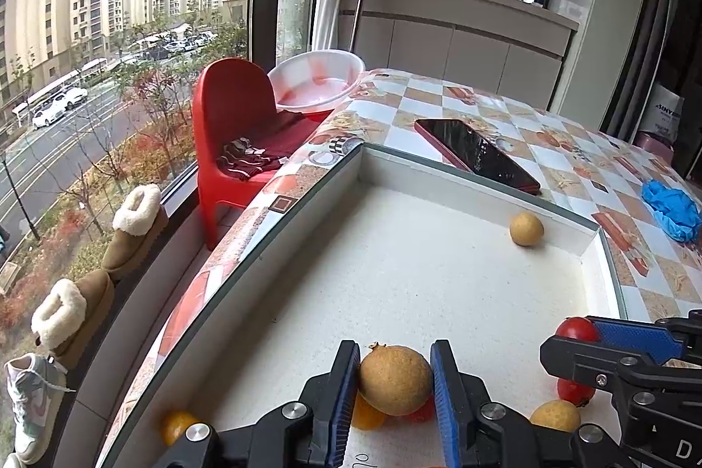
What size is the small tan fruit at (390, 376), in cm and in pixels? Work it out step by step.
True size ≈ 2.7 cm
Edges: (362, 361), (428, 398)
Size in the image = sqrt((428 - 362)^2 + (398 - 361)^2) = 76 px
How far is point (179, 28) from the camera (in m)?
0.739
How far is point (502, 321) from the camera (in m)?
0.186
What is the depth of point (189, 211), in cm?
80.2
